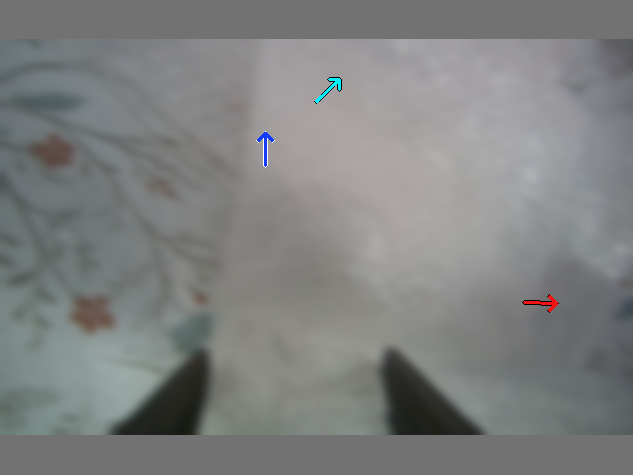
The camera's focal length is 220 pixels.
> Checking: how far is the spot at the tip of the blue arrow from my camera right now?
125 mm
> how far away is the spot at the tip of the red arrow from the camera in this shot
169 mm
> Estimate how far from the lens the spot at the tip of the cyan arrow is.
131 mm
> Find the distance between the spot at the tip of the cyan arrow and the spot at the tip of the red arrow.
223 mm
